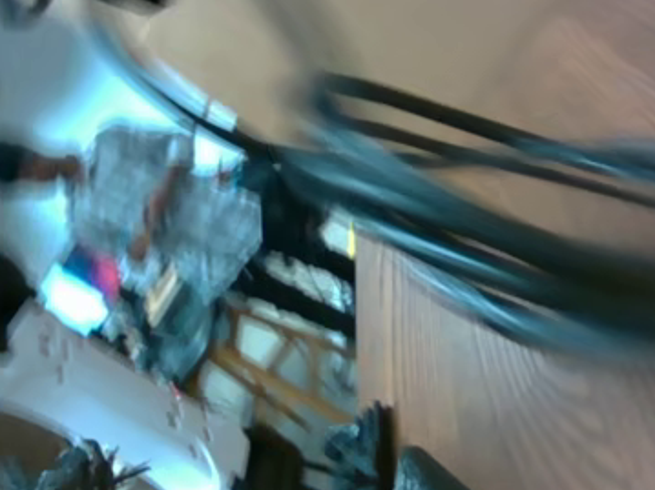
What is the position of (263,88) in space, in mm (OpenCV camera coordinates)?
(-96, -232, 877)

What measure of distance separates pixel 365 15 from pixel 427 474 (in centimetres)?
81.4

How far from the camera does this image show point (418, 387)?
589mm

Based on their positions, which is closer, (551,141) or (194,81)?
(551,141)

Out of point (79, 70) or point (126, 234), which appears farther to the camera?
point (79, 70)

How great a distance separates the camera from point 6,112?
11.219ft

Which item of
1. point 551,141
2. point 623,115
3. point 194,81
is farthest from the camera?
point 194,81

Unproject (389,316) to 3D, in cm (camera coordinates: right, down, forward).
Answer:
(7.2, 8.5, 71.7)

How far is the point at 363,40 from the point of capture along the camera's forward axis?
0.837 meters

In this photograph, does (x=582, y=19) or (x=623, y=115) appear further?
(x=582, y=19)

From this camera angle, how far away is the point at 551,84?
2.315ft

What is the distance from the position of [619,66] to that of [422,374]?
359mm

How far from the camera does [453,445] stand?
0.506 meters

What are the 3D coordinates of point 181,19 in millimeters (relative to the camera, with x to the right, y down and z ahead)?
(-206, -318, 818)

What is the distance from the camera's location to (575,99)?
645mm

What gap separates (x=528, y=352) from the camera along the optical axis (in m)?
0.495

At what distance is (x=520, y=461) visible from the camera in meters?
0.438

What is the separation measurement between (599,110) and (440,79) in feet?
0.993

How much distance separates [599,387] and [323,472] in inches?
9.28

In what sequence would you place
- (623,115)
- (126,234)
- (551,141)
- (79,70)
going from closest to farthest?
(623,115) < (551,141) < (126,234) < (79,70)

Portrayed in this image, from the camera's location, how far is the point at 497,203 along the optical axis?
0.659 m

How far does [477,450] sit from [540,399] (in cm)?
6.6

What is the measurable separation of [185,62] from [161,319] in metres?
1.473
